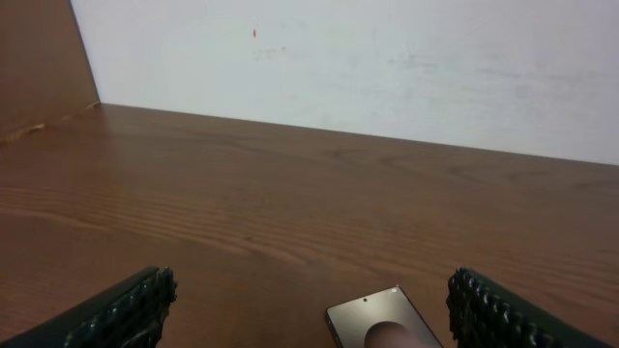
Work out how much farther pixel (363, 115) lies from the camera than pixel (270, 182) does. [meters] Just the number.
0.150
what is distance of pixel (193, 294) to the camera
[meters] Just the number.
0.287
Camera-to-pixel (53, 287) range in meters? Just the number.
0.282
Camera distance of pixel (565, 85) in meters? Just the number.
0.530
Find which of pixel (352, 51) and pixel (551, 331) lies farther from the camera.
pixel (352, 51)
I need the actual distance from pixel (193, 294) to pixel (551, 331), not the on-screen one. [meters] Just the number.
0.285
